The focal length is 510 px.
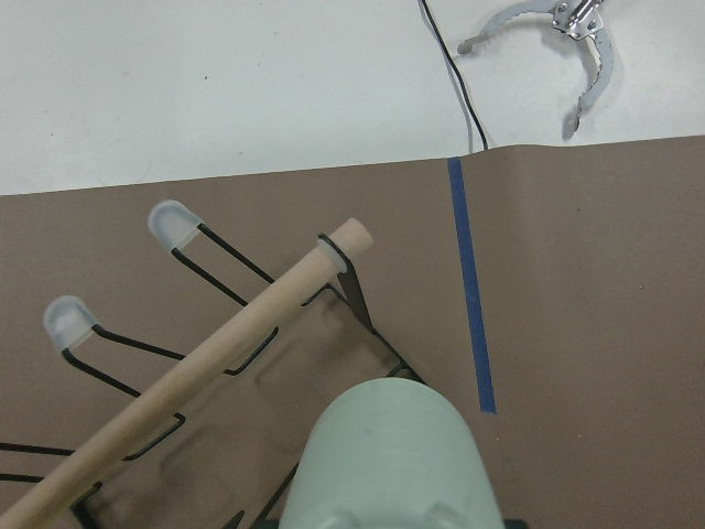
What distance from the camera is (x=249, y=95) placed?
1.841 ft

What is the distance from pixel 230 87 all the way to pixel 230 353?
0.448 meters

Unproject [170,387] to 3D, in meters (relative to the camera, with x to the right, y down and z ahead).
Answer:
(-0.067, 0.044, 0.189)

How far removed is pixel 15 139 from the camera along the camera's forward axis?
56.0 centimetres

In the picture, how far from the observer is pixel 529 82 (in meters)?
0.539

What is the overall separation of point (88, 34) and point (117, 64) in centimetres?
5.9

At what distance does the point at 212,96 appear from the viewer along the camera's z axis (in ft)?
1.850

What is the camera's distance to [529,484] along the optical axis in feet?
1.107

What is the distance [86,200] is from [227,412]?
0.210 meters

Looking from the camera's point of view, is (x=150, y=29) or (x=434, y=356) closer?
(x=434, y=356)

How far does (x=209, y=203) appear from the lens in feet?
1.337

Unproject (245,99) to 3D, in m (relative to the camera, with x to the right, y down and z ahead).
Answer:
(-0.118, -0.183, 0.560)

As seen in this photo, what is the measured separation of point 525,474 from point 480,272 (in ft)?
0.461

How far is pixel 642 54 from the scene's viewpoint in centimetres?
54.1

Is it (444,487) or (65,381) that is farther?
(65,381)

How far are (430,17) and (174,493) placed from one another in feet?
1.738

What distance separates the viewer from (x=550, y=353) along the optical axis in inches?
14.17

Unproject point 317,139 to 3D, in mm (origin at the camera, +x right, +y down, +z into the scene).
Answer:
(-37, -135, 540)

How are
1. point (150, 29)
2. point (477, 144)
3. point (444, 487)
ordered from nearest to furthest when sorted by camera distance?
point (444, 487) < point (477, 144) < point (150, 29)

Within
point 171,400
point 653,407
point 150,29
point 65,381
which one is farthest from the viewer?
point 150,29

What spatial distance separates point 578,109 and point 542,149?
156mm

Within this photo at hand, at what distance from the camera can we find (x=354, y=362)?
1.202 feet
